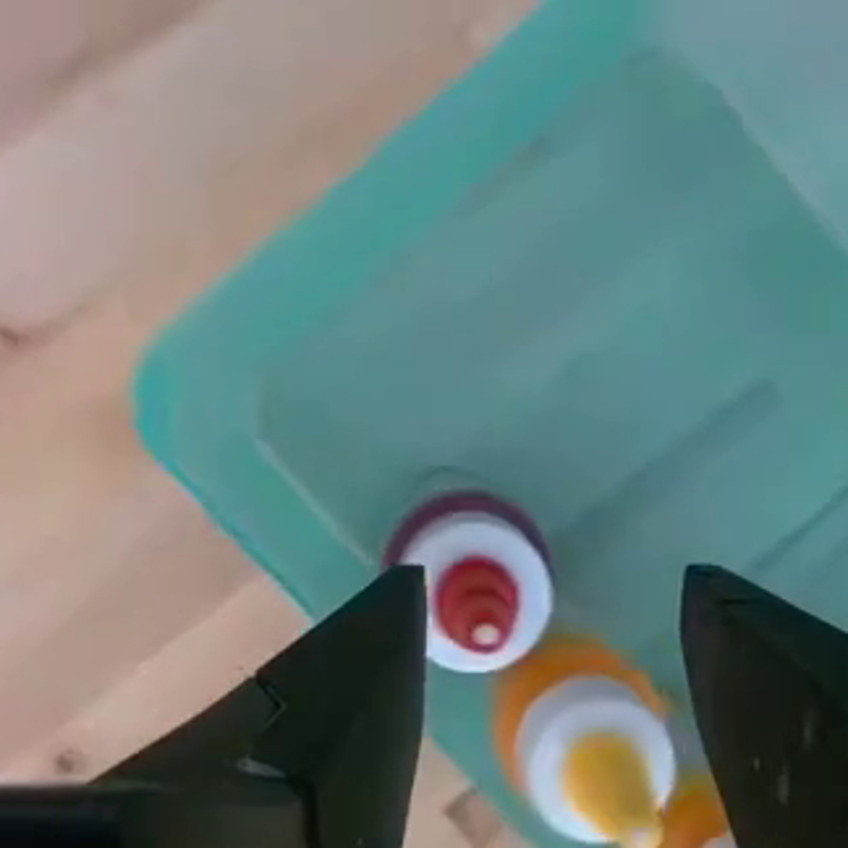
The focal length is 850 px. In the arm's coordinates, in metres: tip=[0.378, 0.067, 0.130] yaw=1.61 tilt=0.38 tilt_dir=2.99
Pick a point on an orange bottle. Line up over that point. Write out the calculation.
Orange bottle: at (584, 744)
Spot straight below the gripper: (532, 578)
Offset right in the image ≈ 0.009 m
Offset up in the image ≈ -0.029 m
Image right, in the arm's axes = (cos(yaw), sin(yaw)) = (cos(1.61), sin(1.61)) = (-0.039, 0.999)
Image up, in the arm's axes = (-sin(yaw), cos(yaw)) = (-0.999, -0.039)
Move = offset right × image right + offset up × image up = 0.009 × (-0.039, 0.999) + (-0.029) × (-0.999, -0.039) = (0.029, 0.010) m
Goal = tip + move = (0.378, 0.067) + (0.029, 0.010) = (0.407, 0.077) m
Length of the move = √(0.029² + 0.010²) = 0.031 m
Lined up before the move (within 0.02 m)? 0.031 ≥ 0.02, so no
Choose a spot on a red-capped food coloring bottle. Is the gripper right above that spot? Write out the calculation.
Red-capped food coloring bottle: at (469, 535)
Spot straight below the gripper: (532, 578)
Offset right in the image ≈ -0.011 m
Offset up in the image ≈ 0.007 m
Image right, in the arm's axes = (cos(yaw), sin(yaw)) = (cos(1.61), sin(1.61)) = (-0.039, 0.999)
Image up, in the arm's axes = (-sin(yaw), cos(yaw)) = (-0.999, -0.039)
Move = offset right × image right + offset up × image up = -0.011 × (-0.039, 0.999) + 0.007 × (-0.999, -0.039) = (-0.007, -0.011) m
Goal = tip + move = (0.378, 0.067) + (-0.007, -0.011) = (0.371, 0.056) m
Length of the move = √((-0.007)² + (-0.011)²) = 0.013 m
Lined up (within 0.02 m)? 0.013 < 0.02, so yes
